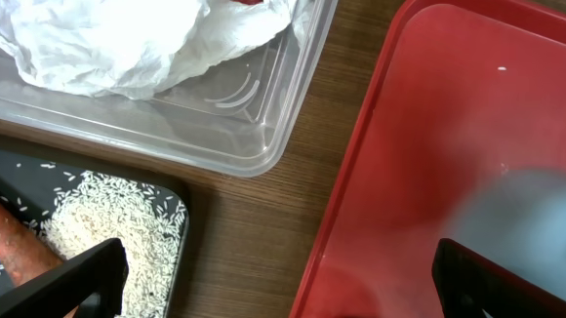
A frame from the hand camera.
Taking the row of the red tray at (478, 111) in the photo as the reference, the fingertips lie below it.
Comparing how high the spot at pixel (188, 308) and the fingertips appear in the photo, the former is lower.
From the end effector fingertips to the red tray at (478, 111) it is 241 mm.
